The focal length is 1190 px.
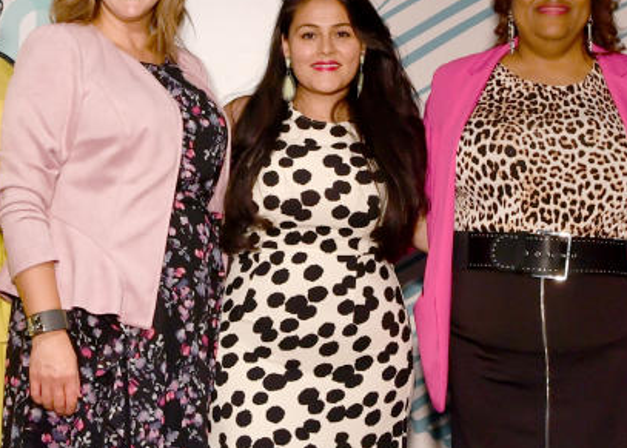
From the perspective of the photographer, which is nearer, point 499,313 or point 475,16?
point 499,313

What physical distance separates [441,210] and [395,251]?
5.6 inches

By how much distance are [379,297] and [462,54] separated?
150 cm

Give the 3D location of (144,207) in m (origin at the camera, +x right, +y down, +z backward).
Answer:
(-0.36, -0.03, -2.60)

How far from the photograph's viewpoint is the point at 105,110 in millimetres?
2605

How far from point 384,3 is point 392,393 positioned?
166cm

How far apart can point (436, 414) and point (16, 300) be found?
168 cm

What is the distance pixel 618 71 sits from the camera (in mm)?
2788

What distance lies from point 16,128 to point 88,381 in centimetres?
55

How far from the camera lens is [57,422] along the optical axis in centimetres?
256

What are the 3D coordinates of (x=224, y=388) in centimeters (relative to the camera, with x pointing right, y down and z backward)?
(-20, 37, -267)

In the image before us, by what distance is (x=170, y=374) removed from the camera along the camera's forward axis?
2.62 meters

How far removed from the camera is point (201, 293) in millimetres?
2692

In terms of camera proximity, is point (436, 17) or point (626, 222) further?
point (436, 17)

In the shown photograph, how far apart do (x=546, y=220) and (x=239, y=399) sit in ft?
2.60

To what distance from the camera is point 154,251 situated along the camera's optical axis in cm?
259

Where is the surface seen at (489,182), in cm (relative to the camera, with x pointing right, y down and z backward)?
(40, -9, -271)

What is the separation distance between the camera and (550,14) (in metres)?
2.74

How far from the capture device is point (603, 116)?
8.96 feet

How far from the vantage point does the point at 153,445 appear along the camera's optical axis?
2572 millimetres
